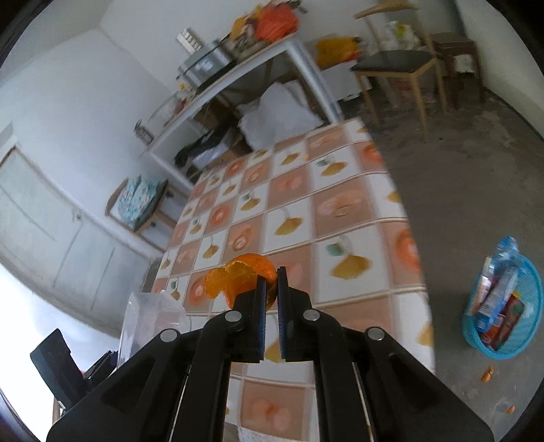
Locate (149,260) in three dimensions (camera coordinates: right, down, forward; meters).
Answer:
(-1.218, 0.363, 1.840)

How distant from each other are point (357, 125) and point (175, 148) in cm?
200.0

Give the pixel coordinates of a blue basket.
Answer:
(503,306)

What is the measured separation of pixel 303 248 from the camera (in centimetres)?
31.1

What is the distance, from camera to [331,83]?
1346 mm

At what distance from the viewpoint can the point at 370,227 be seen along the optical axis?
259 millimetres

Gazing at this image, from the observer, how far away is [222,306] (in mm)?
334

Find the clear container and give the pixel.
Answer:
(150, 313)

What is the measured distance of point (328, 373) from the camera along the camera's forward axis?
0.163 feet

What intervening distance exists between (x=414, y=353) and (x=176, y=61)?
2.838m

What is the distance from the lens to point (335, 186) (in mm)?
345

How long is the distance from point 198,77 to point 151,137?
0.594 m

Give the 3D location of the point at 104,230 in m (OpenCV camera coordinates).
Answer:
(-1.549, 0.054, 1.511)

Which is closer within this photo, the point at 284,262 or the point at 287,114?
the point at 284,262

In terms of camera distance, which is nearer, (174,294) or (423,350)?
(423,350)

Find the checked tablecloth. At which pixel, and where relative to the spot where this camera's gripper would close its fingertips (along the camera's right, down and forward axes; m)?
(340, 211), offset (0.107, -0.056, 0.178)

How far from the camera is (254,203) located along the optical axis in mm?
456

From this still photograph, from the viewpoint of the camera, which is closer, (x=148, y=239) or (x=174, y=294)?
(x=174, y=294)

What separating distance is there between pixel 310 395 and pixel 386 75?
3.760ft

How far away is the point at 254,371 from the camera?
22.7 cm
